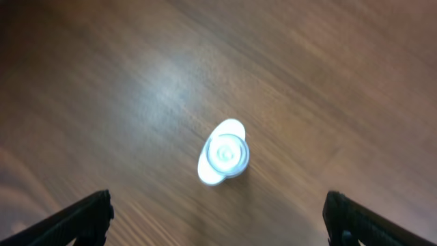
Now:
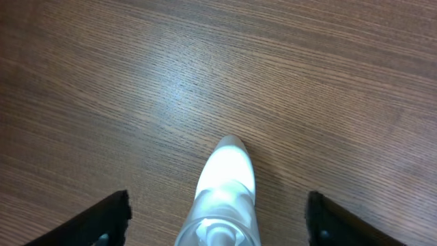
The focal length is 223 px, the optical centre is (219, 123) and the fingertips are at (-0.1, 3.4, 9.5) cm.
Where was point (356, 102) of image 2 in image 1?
[312, 135]
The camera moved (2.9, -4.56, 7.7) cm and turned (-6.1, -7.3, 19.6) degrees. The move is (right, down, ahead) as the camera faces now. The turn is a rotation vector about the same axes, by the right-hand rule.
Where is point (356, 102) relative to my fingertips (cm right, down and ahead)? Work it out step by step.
Match in image 1: (312, 135)
Lens distortion: small
Without the rotation = (312, 135) rotated by (6.1, 7.3, -19.6) degrees = (342, 72)
Disparity in y = 72 − 102 = -30 px
Pixels from centre = 72 − 123 = -51 px
Depth = (focal length × move down − pixels from centre × move ahead) ÷ disparity = (223 × (-4.56) − (-51) × 7.7) ÷ (-30) = (-1016.88 − (-392.7)) ÷ (-30) = -624.18 ÷ (-30) = 20.8 cm
Right of the camera ≈ 12.9 cm
Down from the camera ≈ -2.0 cm
From the fingertips = (right, down, depth) − fingertips = (12.9, -2.0, 20.8) − (-0.1, 3.4, 9.5) = (13.0, -5.4, 11.3) cm
Is that point where the fingertips would close? no
